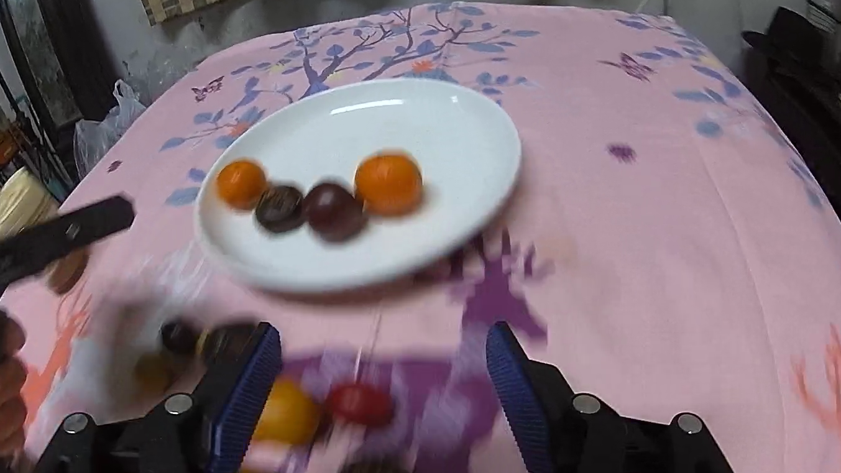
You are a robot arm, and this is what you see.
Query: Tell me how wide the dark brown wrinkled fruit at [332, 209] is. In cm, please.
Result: 4.1 cm
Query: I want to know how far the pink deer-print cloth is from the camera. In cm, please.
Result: 19.9 cm
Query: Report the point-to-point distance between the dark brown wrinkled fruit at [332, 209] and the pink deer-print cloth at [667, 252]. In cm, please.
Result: 22.1 cm
